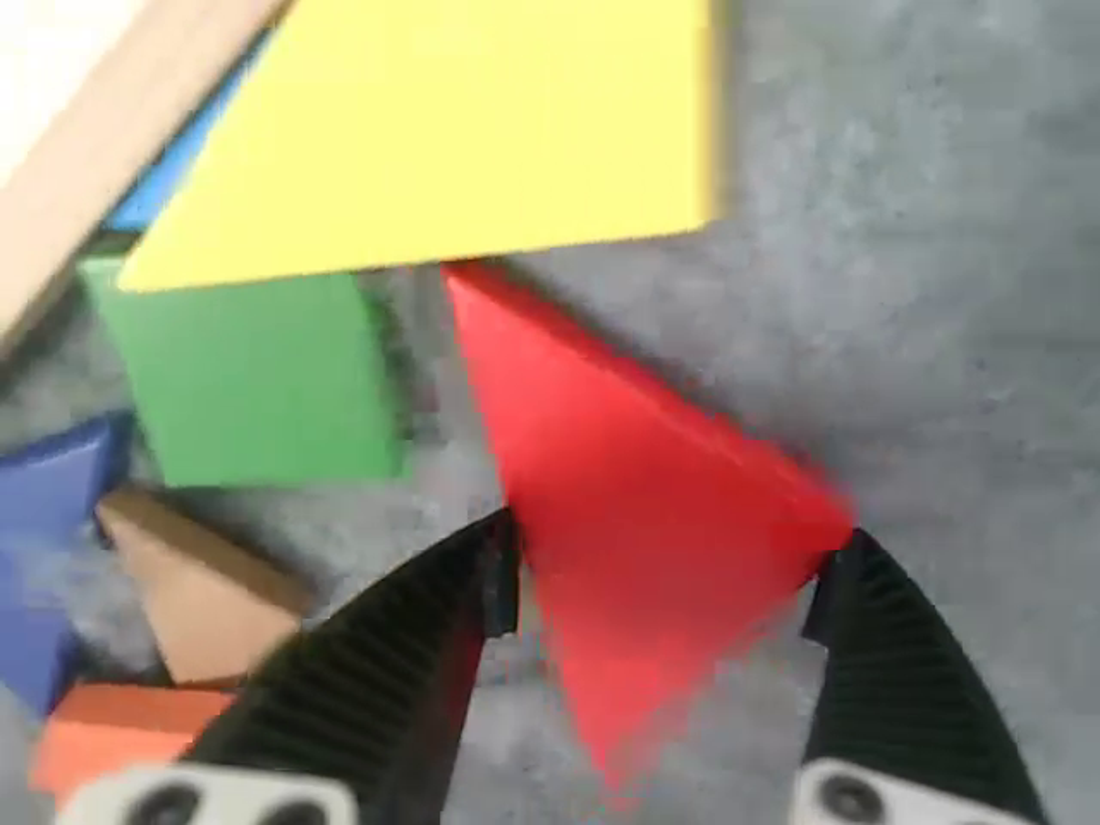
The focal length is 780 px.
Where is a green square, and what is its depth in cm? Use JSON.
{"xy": [250, 380], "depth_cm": 10.7}
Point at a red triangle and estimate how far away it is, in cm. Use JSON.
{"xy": [645, 499], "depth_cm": 10.9}
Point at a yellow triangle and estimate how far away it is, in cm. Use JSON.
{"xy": [466, 140], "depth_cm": 8.8}
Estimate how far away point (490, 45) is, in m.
0.08
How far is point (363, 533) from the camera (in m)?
0.13
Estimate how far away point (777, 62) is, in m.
0.09
